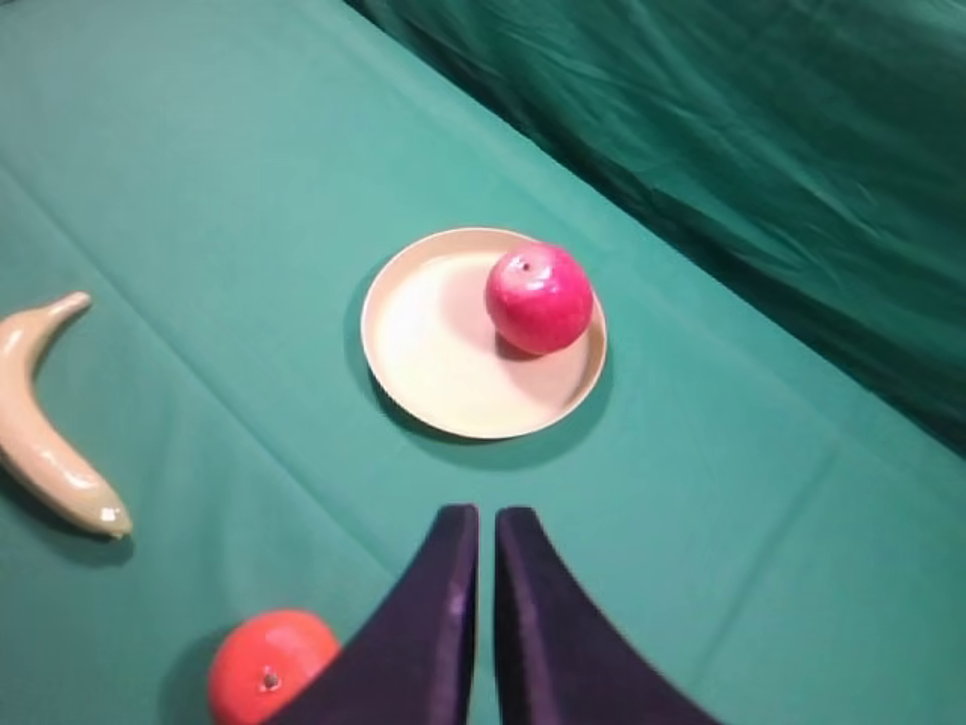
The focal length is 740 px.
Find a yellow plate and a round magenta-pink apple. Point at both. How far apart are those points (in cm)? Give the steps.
Yellow plate: pixel (438, 355), depth: about 57.0 cm
Round magenta-pink apple: pixel (538, 287), depth: about 52.4 cm
Offset across the image: about 8.7 cm
Depth offset = 57.0 - 52.4 = 4.6 cm
Straight-line distance = sqrt(offset across the image^2 + depth offset^2) = sqrt(8.7^2 + 4.6^2) = 9.8 cm
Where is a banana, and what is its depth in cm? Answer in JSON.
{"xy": [38, 456], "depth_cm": 47.5}
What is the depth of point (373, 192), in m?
0.650
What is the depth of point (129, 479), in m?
0.509
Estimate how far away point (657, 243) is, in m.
0.645
